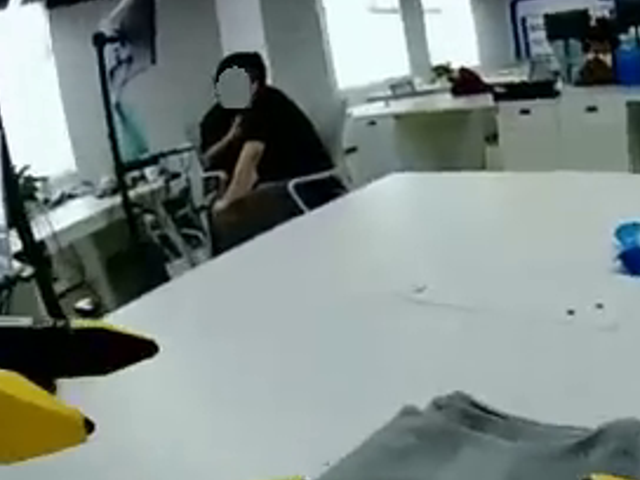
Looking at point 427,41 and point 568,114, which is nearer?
point 568,114

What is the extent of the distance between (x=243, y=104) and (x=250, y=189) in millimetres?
407

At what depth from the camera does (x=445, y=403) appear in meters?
0.33

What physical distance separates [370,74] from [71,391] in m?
5.67

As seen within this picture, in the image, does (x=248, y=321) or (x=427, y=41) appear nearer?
(x=248, y=321)

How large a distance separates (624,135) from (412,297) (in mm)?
2314

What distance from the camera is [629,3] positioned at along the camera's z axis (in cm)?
466.8

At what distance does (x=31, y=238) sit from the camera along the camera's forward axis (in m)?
0.96

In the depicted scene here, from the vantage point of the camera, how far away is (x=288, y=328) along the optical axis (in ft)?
1.99

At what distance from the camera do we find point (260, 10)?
430.6 cm

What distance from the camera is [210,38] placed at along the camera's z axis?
4987 millimetres

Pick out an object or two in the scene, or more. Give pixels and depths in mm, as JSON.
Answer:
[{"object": "white counter", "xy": [358, 302], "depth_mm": 625}]

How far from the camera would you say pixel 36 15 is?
3902 mm

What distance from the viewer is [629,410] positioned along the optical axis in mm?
312

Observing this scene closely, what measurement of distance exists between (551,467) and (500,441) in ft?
0.15

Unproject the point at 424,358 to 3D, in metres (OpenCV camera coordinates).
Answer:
(0.100, 0.116, 0.467)

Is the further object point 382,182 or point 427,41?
point 427,41

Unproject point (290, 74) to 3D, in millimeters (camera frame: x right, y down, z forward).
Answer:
(-326, -1577, 4595)
